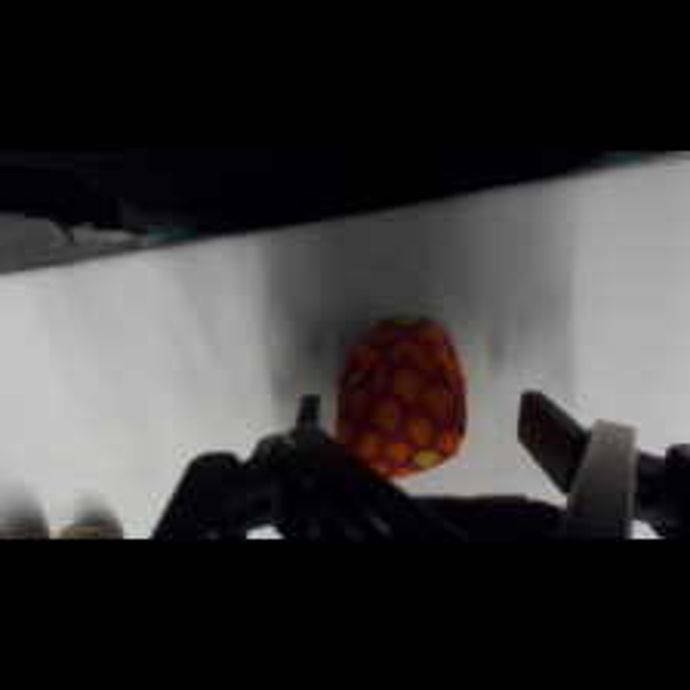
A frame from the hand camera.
Question: Depth to point (414,352), please. [centimeters]
Answer: 14.7

Question: Distance from camera to point (306,275): does it exceed 40 cm? True or false?
Answer: False.

Question: Camera distance of point (454,238) (centimeters)?
Answer: 18.0

Question: Estimate the distance between the camera and point (602,170). [centimeters]
Answer: 17.3

